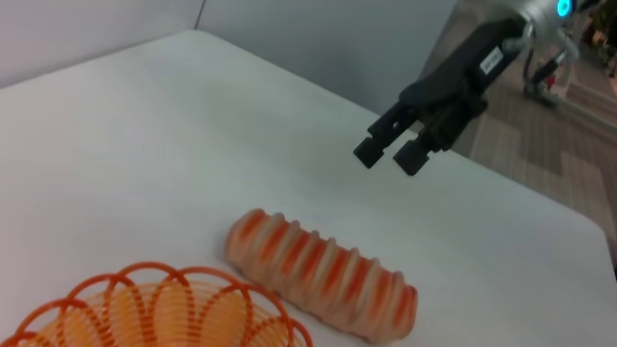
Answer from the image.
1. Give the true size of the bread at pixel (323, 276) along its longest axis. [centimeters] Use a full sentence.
A ruler laid along the bread at pixel (323, 276) would read about 14.0 cm.
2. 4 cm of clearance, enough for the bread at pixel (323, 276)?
No.
